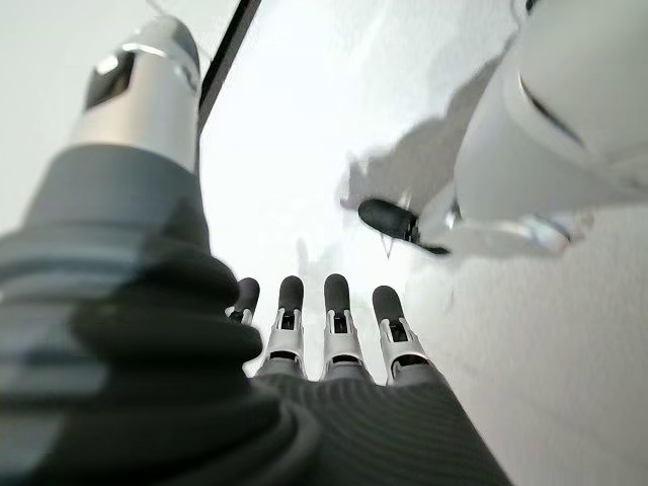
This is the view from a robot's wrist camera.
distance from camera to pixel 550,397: 581 millimeters
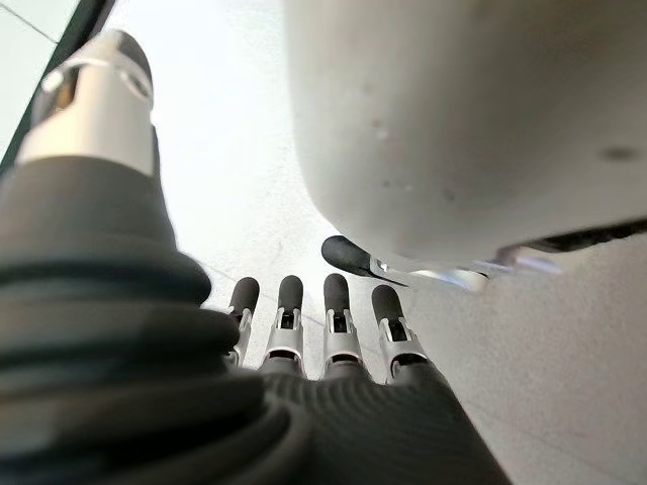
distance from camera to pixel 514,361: 460 millimeters
